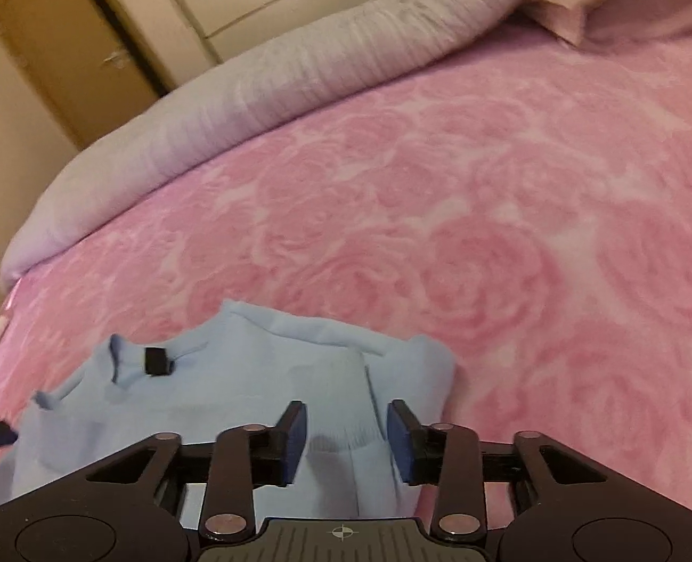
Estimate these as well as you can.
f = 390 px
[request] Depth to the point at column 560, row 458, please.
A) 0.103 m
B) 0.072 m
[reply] B
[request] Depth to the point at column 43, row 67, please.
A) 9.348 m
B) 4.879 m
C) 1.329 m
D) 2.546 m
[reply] C
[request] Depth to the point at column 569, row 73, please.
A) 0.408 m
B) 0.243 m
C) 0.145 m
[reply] A
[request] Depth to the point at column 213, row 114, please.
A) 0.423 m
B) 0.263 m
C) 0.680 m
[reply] C
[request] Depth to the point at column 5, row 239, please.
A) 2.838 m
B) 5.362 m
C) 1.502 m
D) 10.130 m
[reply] C
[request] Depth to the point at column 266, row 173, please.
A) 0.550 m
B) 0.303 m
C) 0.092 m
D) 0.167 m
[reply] A
